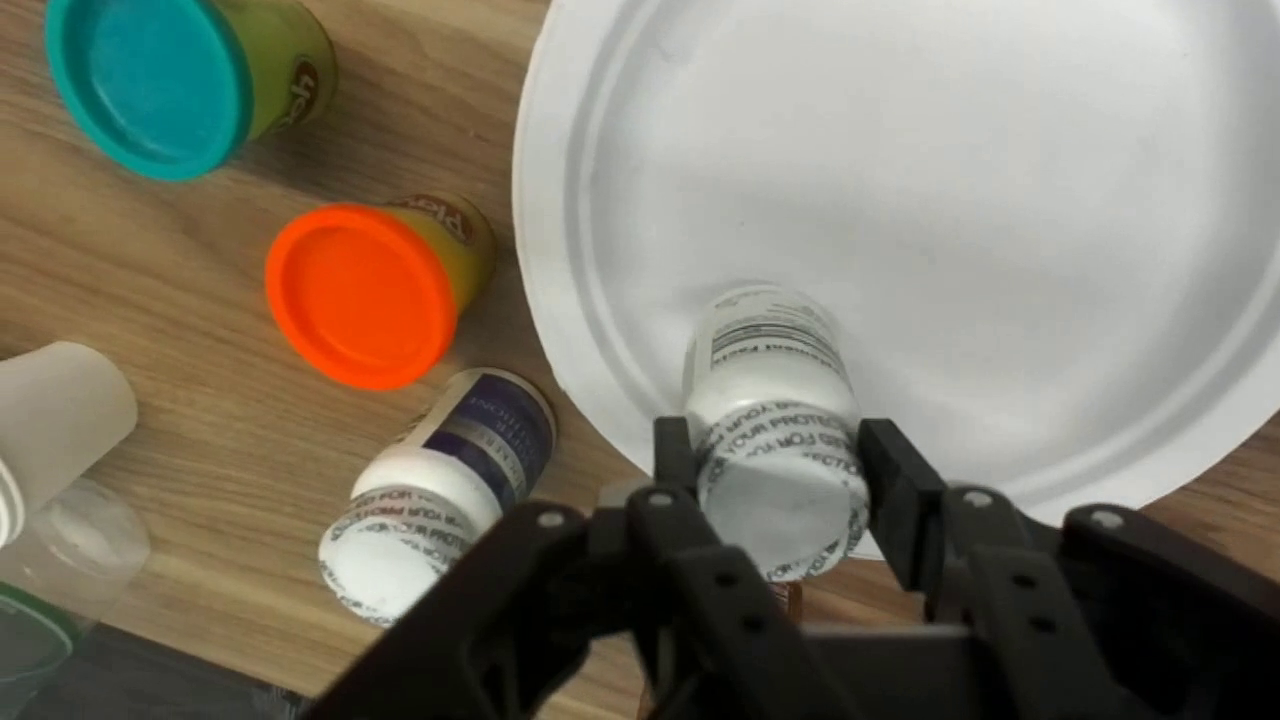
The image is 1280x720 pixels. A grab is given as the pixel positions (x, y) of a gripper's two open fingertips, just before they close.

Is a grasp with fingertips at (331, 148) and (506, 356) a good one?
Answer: Yes

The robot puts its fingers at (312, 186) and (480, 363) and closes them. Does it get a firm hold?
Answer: Yes

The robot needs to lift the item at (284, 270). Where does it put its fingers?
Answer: [[329, 160], [480, 367]]

